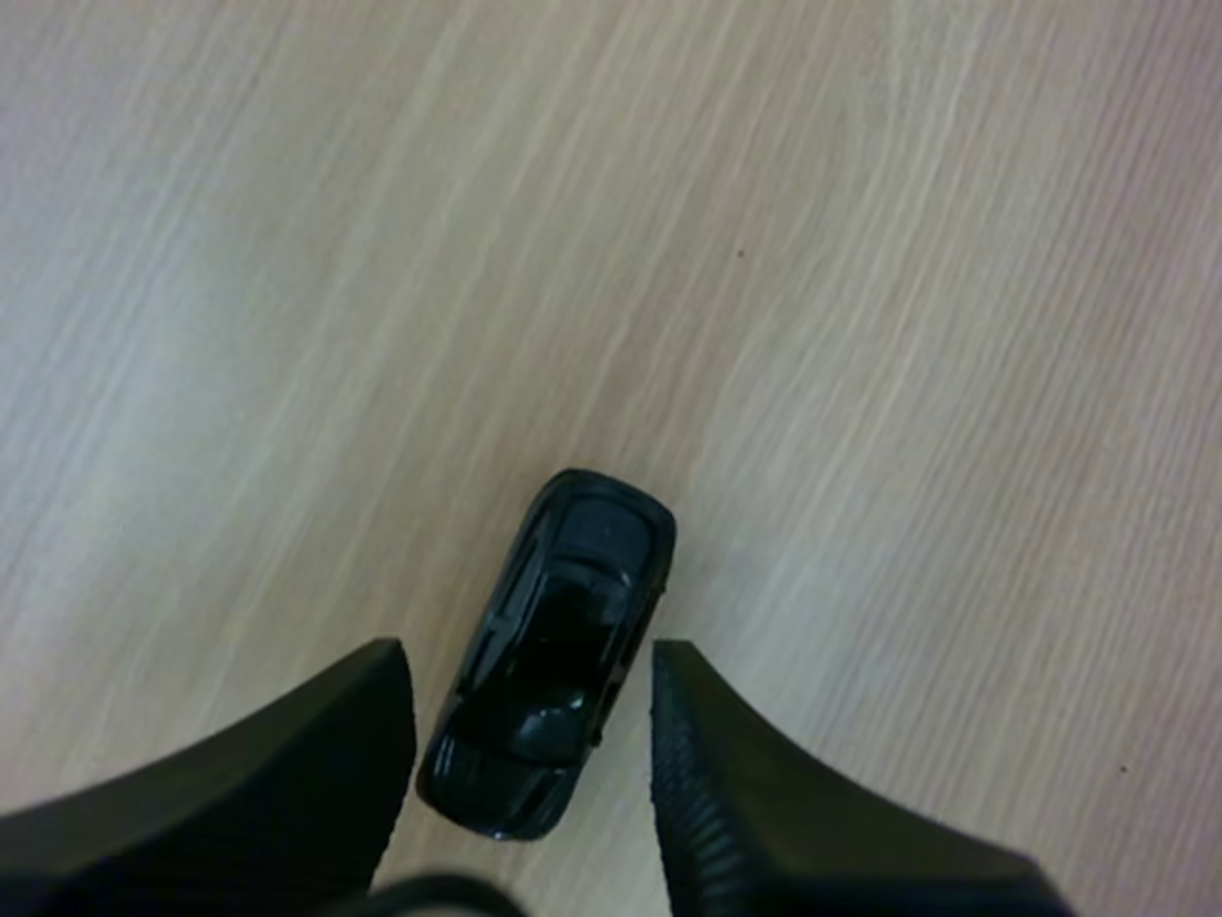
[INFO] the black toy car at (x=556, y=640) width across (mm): 26
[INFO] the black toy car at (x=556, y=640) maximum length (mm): 66
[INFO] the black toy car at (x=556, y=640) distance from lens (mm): 126
